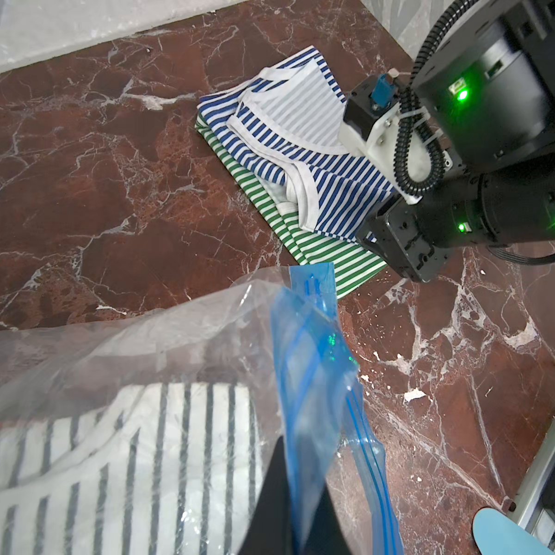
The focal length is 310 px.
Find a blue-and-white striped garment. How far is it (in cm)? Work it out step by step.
Position in the image: (273, 120)
Opposite edges: (256, 76), (347, 239)
Size in pixels = √((347 − 256)² + (239 − 76)²) = 187 px
Actual size ≈ 23.5 cm
Distance = focal length × actual size / size in pixels = 310 × 23.5 / 187 = 39.0 cm
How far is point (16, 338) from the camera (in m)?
0.27
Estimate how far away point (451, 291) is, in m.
0.41
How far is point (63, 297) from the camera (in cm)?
29.3
